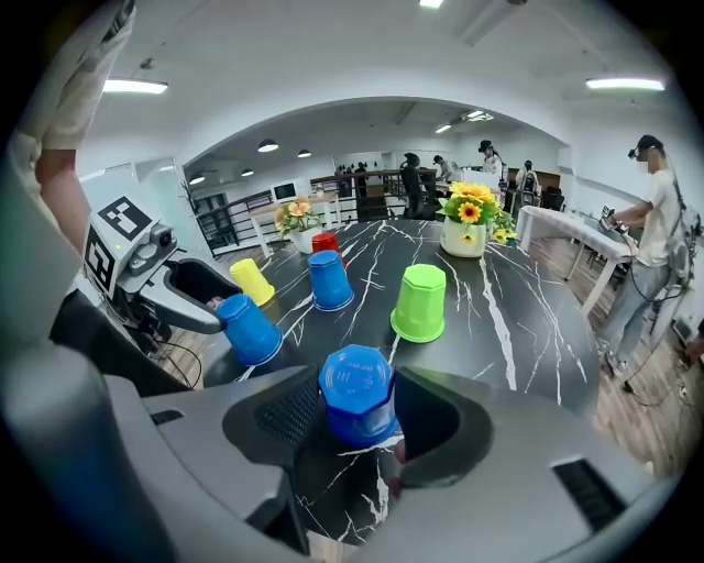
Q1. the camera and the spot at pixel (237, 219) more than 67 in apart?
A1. yes

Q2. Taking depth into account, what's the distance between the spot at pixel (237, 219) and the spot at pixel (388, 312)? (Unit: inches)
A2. Just about 167.1 in.

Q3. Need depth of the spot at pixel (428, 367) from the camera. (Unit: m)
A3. Somewhere near 0.168 m.

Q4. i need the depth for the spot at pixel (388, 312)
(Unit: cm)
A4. I'd estimate 24.7 cm.

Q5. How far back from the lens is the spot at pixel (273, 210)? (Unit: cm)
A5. I'd estimate 173.3 cm.

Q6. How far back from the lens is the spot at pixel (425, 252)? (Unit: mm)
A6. Estimated at 395 mm.

